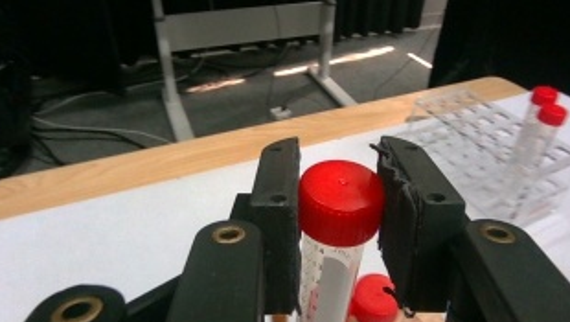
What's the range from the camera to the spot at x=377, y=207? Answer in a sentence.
The spot at x=377, y=207 sits about 87 mm away.
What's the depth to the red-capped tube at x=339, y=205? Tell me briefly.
Approximately 85 mm.
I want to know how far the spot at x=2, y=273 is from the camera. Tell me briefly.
331 mm or so.
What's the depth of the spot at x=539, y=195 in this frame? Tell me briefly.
362 mm, roughly.
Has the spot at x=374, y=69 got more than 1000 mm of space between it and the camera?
Yes
